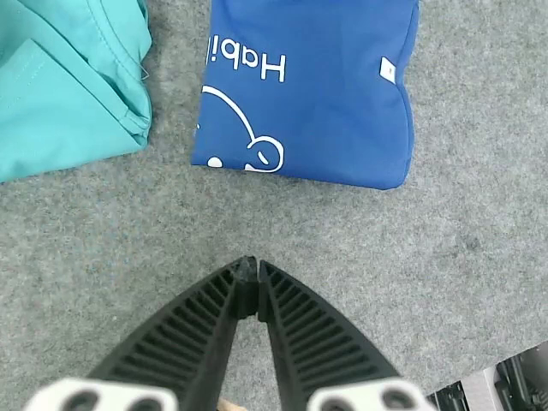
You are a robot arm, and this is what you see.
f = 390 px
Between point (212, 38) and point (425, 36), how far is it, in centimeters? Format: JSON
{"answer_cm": 17.9}
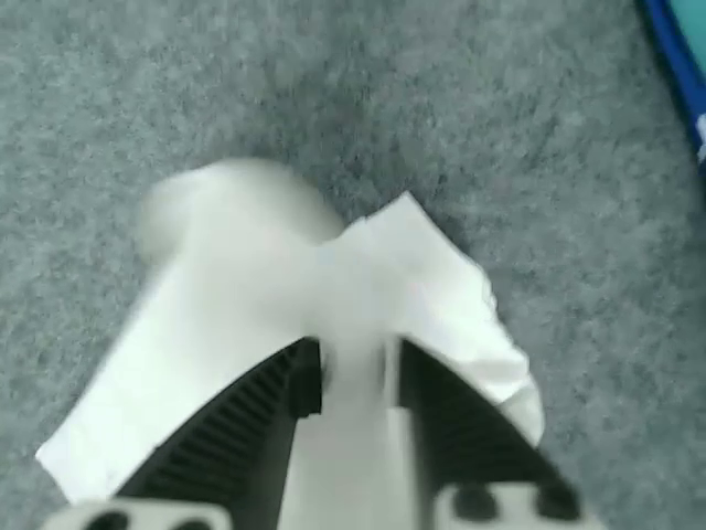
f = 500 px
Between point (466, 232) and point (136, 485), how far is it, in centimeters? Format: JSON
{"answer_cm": 16.1}
